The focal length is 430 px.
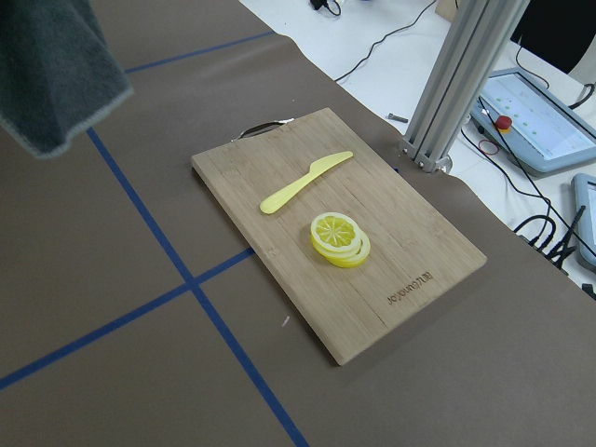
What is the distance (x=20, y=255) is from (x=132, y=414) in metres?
0.222

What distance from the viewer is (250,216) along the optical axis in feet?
1.729

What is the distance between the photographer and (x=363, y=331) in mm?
452

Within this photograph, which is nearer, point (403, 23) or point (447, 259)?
point (447, 259)

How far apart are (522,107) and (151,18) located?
774mm

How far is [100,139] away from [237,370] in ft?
1.236

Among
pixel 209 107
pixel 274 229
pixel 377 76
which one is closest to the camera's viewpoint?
pixel 274 229

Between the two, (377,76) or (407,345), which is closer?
(407,345)

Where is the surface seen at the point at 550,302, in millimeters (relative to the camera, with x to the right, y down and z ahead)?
(307, 98, 524)

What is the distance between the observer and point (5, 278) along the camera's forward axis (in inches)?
17.74

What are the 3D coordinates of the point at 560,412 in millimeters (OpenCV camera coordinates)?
(269, 196, 441)

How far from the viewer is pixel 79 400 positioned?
38.9 centimetres

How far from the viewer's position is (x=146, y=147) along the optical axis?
1.953 ft

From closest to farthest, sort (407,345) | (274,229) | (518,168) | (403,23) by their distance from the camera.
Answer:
(407,345), (274,229), (518,168), (403,23)

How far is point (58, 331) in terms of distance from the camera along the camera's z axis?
42.5cm

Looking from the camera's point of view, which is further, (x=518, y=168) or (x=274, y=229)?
(x=518, y=168)

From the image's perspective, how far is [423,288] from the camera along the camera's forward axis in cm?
49.5

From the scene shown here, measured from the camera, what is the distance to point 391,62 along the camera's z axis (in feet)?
3.368

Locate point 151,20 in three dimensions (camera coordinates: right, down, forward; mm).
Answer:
(-275, -376, 799)

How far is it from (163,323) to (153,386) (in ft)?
0.207

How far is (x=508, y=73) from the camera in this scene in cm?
100.0

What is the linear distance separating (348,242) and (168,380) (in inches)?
9.39

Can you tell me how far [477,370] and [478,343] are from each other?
0.104 ft
